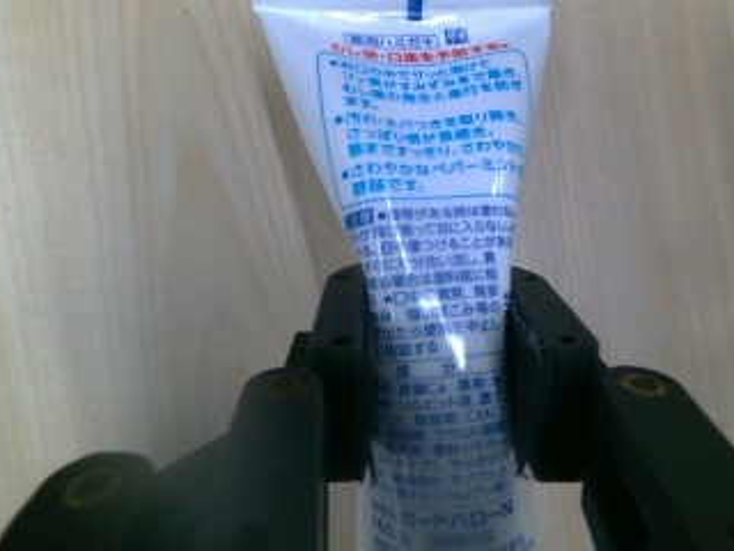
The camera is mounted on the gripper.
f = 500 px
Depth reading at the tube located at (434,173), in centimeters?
8.6 cm
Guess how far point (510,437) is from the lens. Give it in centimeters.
8.7 cm
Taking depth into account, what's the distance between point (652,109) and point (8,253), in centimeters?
16.1 cm
